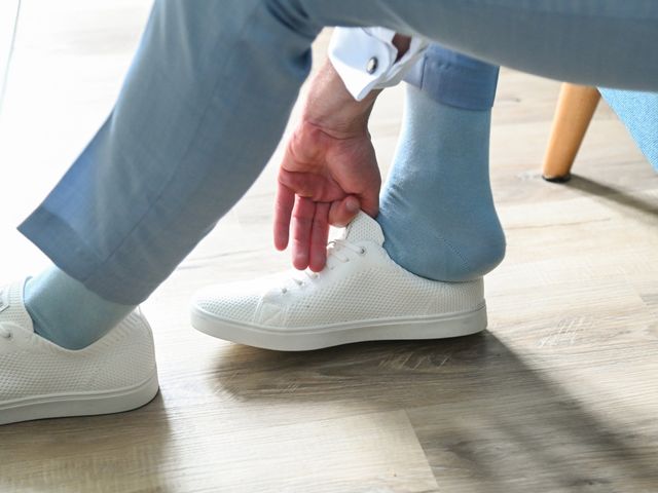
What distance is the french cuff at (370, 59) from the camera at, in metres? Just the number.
1.28

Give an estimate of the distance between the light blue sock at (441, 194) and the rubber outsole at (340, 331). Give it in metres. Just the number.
0.18

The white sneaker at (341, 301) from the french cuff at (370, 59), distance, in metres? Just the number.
0.31

